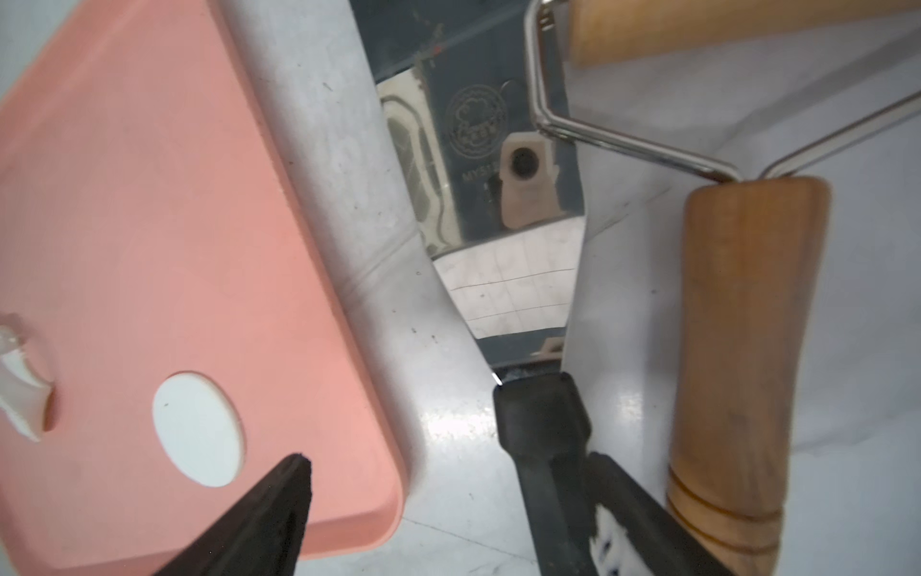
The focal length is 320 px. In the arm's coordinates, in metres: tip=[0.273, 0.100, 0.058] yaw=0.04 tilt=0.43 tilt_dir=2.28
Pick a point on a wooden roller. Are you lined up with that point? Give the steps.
Wooden roller: pixel (753, 224)
Going straight down, the gripper lands at: (482, 402)
Offset right in the picture ≈ 0.075 m
Offset up in the picture ≈ 0.068 m
Picture right, in the arm's axes = (cos(yaw), sin(yaw)) = (cos(0.04), sin(0.04)) = (0.999, 0.040)
Picture up, in the arm's axes = (-sin(yaw), cos(yaw)) = (-0.040, 0.999)
Move = offset right * picture right + offset up * picture up = 0.075 * (0.999, 0.040) + 0.068 * (-0.040, 0.999) = (0.072, 0.071) m
Goal = tip + move = (0.273, 0.100) + (0.072, 0.071) = (0.345, 0.171) m
Distance to move = sqrt(0.072^2 + 0.071^2) = 0.101 m
Lined up (within 0.02 m)? 0.101 >= 0.02, so no
